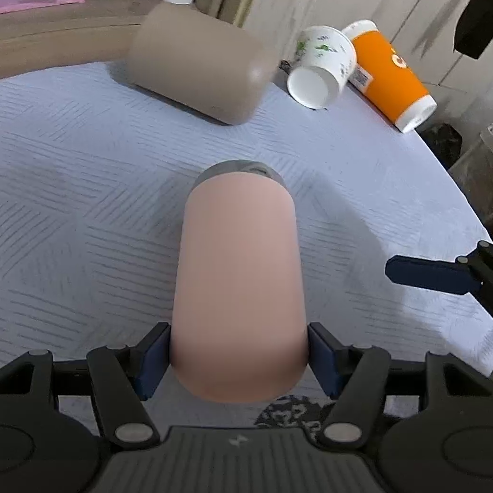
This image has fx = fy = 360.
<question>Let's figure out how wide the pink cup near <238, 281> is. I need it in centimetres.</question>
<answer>5.4 cm</answer>
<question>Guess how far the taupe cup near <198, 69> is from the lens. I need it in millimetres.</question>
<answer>234 mm</answer>
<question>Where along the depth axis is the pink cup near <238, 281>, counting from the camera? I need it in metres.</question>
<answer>0.138 m</answer>
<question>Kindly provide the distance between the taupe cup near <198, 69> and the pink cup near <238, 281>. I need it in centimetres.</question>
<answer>17.4 cm</answer>
